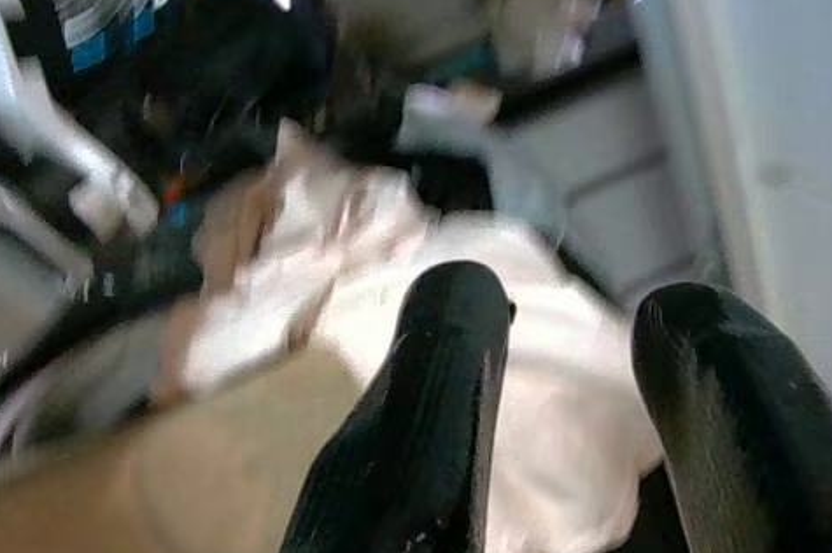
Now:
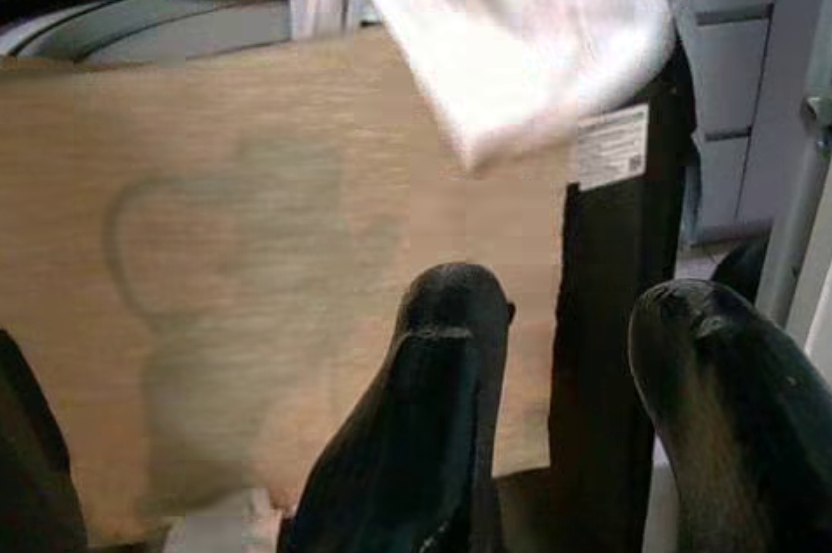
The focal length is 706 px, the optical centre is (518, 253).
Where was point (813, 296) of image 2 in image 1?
hidden
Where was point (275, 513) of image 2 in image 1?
out of view
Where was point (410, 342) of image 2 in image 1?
on the gripper
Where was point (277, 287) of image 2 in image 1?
out of view
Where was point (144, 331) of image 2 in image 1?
out of view
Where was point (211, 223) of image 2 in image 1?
out of view
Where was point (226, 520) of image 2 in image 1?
out of view
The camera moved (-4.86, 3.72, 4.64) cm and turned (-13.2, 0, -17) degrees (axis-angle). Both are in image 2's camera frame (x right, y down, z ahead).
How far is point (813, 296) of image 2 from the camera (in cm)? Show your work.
Match in image 1: hidden, so can't triangulate
Depth ≈ 41.3 cm
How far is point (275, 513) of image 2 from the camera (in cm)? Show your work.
Match in image 1: out of view, so can't triangulate
Depth ≈ 46.8 cm
